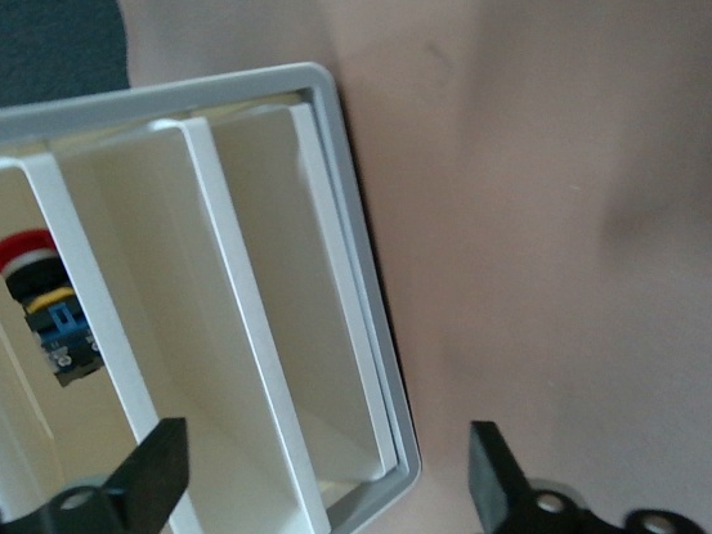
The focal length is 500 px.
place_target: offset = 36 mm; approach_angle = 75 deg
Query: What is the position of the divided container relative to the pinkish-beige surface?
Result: The divided container is resting on the pinkish-beige surface.
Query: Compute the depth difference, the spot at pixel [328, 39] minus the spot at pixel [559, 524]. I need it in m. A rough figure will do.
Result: 0.18 m
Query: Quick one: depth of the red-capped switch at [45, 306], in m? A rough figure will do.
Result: 0.24 m
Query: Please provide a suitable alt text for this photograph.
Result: A robot gripper's view of a pale, divided container with a component in one of its compartments.
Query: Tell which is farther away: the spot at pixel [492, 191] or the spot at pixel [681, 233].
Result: The spot at pixel [492, 191]
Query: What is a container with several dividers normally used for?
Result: It is normally used for storing items and keeping them sorted into separate sections.
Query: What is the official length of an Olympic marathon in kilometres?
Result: An Olympic marathon is officially 42.195 kilometres long.
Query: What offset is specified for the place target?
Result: 36 mm
